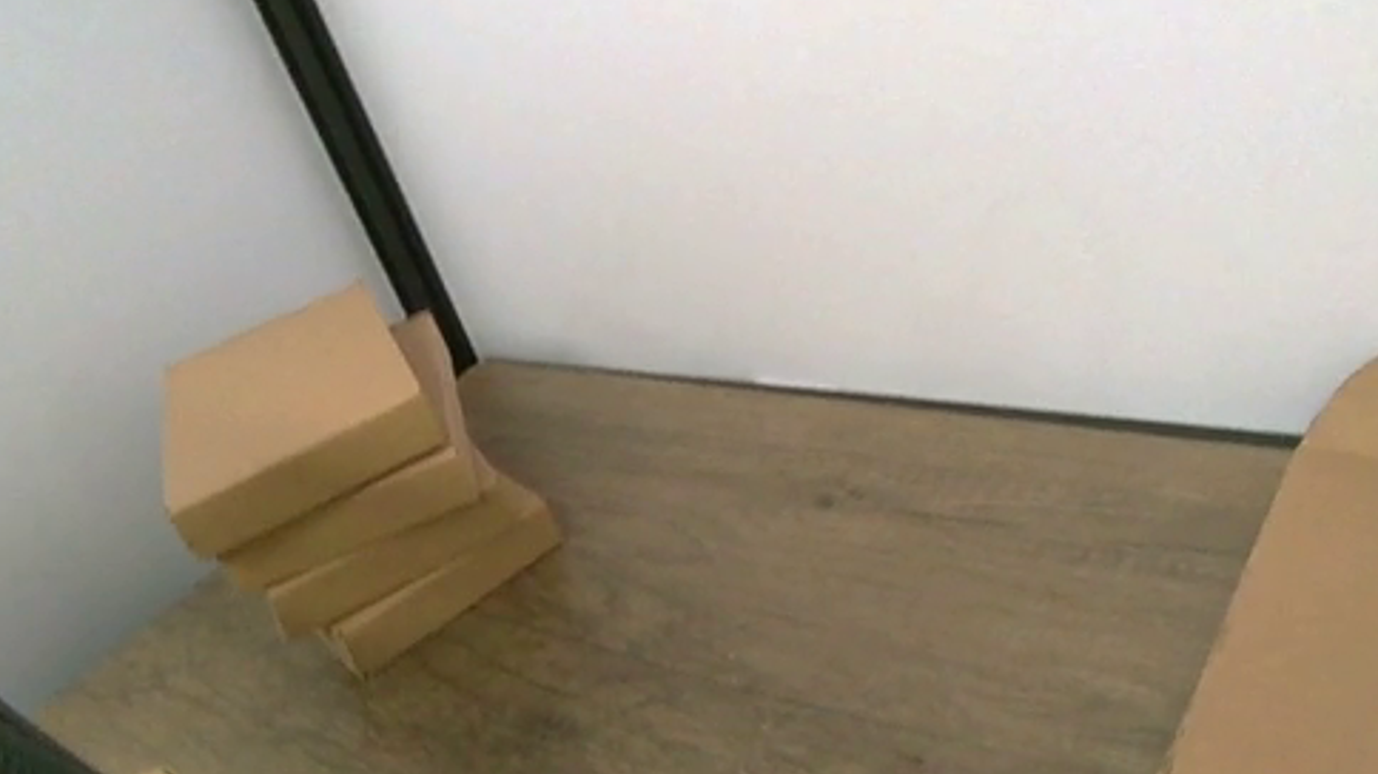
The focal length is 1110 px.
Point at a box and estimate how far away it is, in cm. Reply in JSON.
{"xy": [340, 587], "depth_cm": 57.4}
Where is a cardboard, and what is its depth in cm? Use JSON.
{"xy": [297, 411], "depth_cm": 56.0}
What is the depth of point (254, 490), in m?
0.524
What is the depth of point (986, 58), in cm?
52.2
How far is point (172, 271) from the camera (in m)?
0.751
